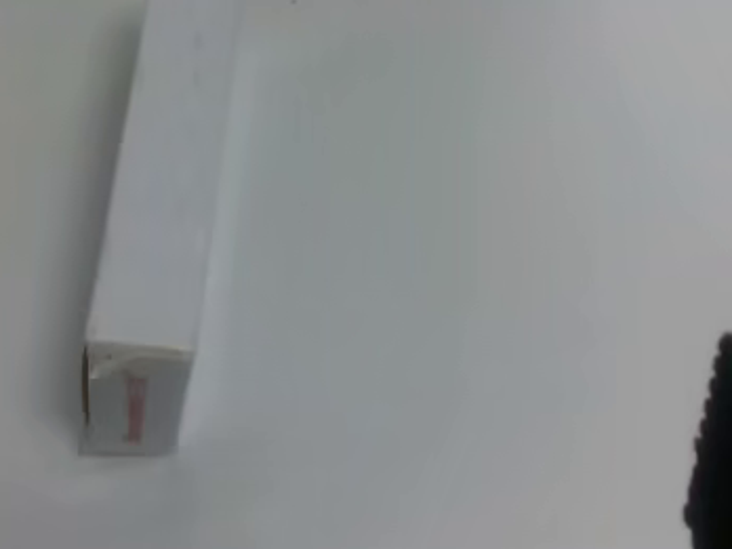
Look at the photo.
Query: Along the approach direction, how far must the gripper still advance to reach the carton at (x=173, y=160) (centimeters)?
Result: 22.8
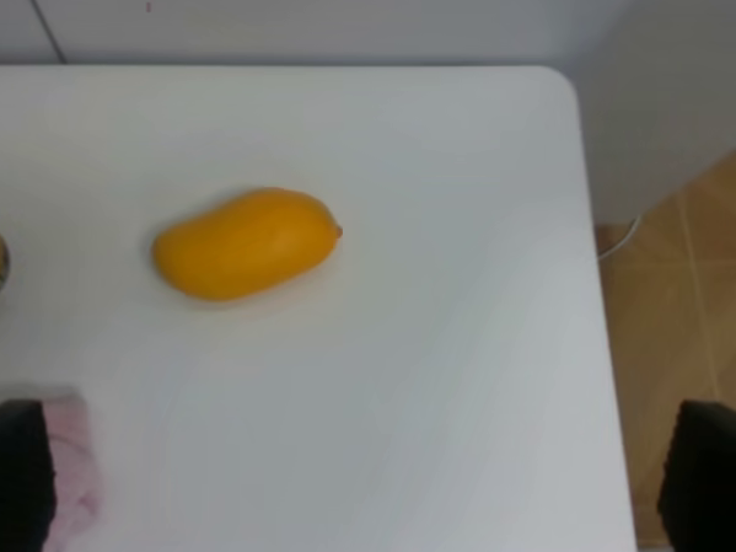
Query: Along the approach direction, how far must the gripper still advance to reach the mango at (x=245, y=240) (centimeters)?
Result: 35.1
